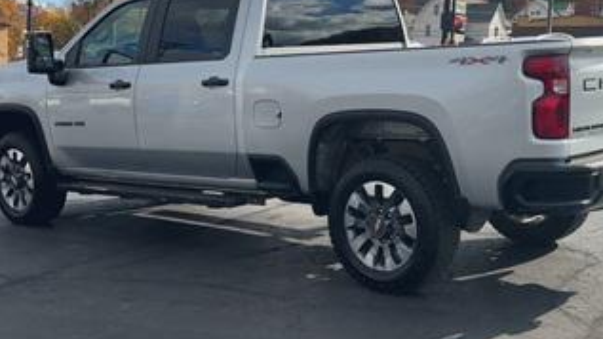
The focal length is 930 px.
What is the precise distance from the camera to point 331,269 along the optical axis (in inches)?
258

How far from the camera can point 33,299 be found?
19.2 ft

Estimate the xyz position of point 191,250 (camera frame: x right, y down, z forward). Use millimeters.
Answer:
(-866, 633, 7275)

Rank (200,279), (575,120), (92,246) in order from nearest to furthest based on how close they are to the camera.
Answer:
(575,120), (200,279), (92,246)

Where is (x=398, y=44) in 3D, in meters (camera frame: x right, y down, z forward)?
(0.79, -1.01, 7.50)

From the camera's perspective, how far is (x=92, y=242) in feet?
25.0

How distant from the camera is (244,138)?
6.46 metres

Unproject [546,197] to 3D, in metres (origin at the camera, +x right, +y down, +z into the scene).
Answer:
(1.36, 0.15, 5.14)

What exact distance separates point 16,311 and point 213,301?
1.19 m

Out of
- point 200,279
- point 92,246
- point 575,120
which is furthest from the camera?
point 92,246

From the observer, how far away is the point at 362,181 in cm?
582

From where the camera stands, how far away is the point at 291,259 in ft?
22.6

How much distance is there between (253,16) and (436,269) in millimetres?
2284

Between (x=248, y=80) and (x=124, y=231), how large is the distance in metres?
2.40

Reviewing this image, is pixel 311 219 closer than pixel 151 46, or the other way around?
pixel 151 46

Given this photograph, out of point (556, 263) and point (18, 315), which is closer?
point (18, 315)

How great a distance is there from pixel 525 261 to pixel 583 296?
0.92m

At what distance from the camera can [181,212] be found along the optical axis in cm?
900

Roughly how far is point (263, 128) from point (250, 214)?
266 centimetres

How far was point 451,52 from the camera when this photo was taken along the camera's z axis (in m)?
5.27

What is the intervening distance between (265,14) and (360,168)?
151 centimetres

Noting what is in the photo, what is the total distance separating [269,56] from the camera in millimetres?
6357

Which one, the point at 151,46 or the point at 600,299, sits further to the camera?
the point at 151,46
